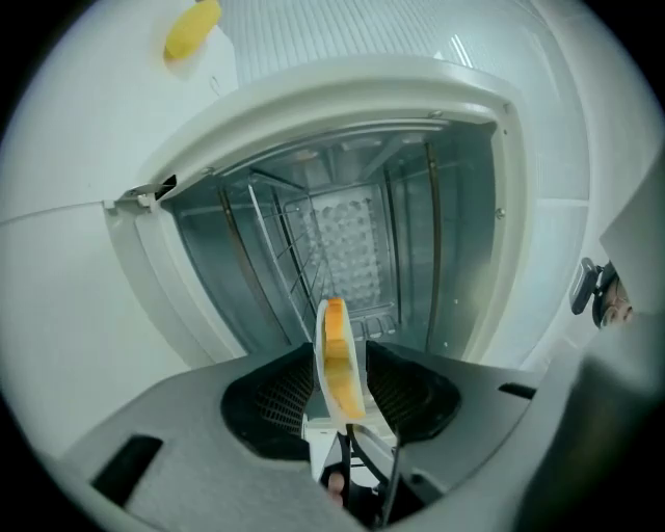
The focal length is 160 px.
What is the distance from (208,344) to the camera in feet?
0.35

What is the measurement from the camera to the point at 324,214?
298 millimetres

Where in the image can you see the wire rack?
[278, 244]

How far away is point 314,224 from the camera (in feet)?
1.00

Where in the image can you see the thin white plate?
(324, 386)

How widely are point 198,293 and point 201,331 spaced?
0.04 meters

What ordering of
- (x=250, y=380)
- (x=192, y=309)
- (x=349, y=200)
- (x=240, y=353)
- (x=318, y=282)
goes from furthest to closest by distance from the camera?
(x=318, y=282)
(x=349, y=200)
(x=240, y=353)
(x=192, y=309)
(x=250, y=380)

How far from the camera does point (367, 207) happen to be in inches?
11.43

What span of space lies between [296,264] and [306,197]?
5.26 inches

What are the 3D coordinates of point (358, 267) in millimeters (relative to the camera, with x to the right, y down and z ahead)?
(49, 4, 342)

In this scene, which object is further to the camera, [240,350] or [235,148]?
[240,350]

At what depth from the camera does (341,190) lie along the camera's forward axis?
0.28 meters

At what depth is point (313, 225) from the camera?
30.6cm

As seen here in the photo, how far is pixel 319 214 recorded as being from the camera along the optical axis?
0.976 feet

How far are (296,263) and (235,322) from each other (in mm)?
200

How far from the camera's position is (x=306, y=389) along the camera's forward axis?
8.0 centimetres

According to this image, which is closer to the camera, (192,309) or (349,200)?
(192,309)

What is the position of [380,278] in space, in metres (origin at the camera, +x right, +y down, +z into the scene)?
(0.099, 0.030, 0.346)

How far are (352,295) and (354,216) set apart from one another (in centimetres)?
18.1
